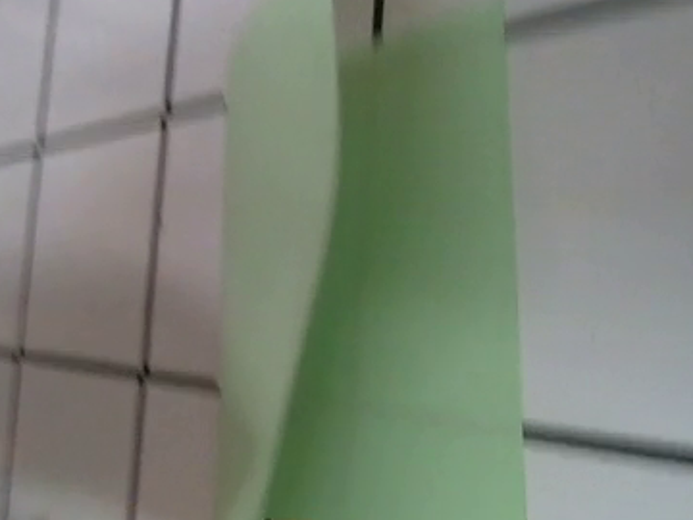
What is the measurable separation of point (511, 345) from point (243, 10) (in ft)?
0.506

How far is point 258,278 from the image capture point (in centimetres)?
24.7

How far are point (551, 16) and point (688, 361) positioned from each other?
0.088 metres

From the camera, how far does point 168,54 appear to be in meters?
0.294

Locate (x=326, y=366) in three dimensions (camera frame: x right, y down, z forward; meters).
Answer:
(-0.006, 0.032, 0.225)

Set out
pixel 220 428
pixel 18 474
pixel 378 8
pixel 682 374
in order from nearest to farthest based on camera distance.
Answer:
pixel 682 374 → pixel 378 8 → pixel 220 428 → pixel 18 474

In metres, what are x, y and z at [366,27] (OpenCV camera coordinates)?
(0.005, -0.069, 0.232)

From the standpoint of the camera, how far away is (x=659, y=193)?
17.4 cm

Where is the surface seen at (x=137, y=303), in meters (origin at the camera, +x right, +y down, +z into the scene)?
(-0.081, 0.017, 0.288)

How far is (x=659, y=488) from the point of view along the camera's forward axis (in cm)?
16.5

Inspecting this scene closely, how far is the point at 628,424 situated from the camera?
0.561 feet

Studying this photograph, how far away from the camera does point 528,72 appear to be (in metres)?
0.197

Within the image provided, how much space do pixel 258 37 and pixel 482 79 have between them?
0.091 meters

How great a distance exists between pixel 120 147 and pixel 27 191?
77 millimetres

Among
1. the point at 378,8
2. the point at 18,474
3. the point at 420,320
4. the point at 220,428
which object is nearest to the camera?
the point at 420,320

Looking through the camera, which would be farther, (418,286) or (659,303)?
(418,286)

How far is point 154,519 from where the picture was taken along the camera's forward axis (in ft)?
0.871

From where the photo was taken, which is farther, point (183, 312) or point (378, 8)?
point (183, 312)

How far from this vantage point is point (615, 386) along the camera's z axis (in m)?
0.174

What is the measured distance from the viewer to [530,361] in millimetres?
186

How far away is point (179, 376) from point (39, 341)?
103 mm

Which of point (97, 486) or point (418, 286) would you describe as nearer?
point (418, 286)

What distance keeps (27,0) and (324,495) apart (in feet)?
0.994
